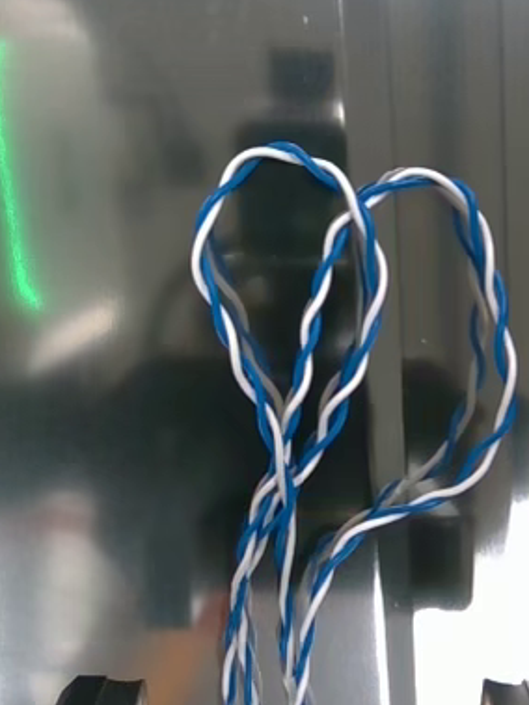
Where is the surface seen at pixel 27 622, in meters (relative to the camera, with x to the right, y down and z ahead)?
(-0.039, 0.045, 0.124)

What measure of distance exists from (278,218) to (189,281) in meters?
0.016

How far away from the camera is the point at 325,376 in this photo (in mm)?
110

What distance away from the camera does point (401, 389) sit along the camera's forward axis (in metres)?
0.110

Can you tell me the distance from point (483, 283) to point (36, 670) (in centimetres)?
9.7

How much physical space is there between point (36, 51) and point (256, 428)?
0.202ft

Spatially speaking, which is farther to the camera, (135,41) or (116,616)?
(116,616)

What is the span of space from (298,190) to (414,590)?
0.066m

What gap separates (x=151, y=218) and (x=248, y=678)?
7.7cm

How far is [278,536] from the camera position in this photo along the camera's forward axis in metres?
0.116

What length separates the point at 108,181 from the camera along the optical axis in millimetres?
105

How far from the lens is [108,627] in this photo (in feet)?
0.406

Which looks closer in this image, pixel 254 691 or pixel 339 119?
pixel 339 119

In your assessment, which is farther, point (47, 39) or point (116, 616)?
point (116, 616)

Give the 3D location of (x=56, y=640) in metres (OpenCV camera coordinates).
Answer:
(-0.034, 0.048, 0.125)

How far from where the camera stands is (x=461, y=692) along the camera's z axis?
12.3cm

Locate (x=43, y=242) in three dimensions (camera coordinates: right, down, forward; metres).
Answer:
(-0.031, -0.016, 0.107)

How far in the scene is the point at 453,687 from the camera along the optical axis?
0.123 m

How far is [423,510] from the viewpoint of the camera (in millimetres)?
115

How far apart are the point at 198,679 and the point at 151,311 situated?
64 millimetres

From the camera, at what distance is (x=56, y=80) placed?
0.101 metres
